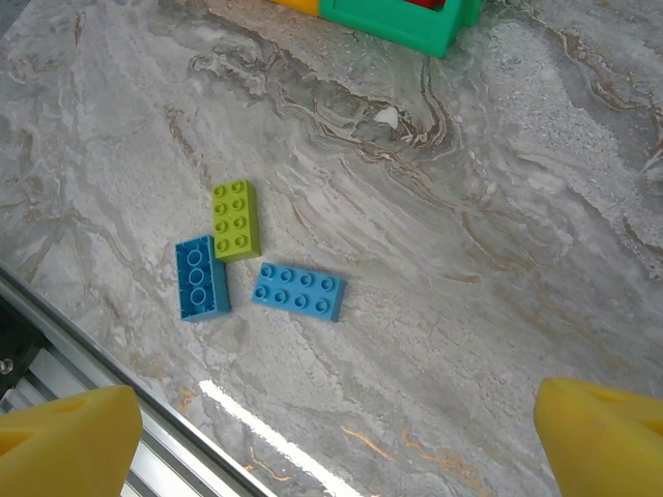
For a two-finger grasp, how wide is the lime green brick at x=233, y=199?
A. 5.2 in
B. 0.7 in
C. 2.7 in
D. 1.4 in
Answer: D
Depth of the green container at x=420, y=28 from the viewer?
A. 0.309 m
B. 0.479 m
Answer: A
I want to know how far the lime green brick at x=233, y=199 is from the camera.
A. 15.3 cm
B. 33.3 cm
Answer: B
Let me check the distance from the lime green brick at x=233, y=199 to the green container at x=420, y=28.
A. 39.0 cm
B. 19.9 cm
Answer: B
